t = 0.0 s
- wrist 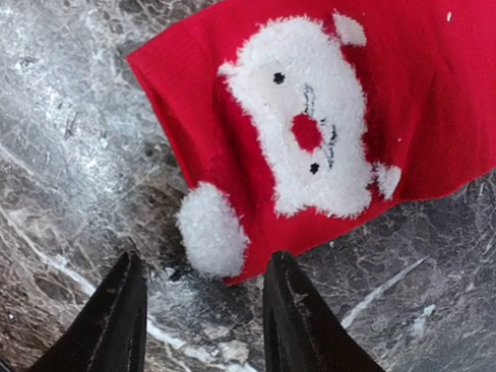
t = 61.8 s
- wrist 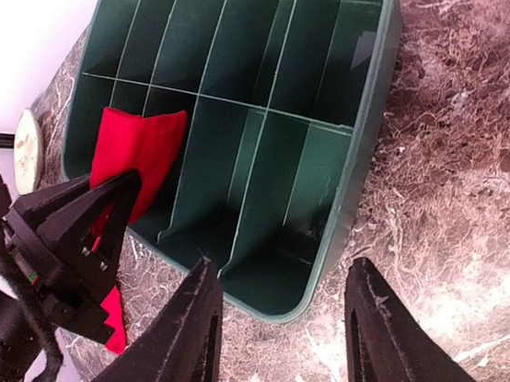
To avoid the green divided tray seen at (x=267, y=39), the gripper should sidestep right.
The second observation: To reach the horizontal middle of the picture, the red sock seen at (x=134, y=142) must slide right.
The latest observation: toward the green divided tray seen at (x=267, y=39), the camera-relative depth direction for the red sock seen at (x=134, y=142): farther
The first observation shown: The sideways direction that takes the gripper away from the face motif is left.
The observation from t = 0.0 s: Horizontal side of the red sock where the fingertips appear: left
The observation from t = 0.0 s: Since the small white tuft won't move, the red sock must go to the left in the image to meet it.
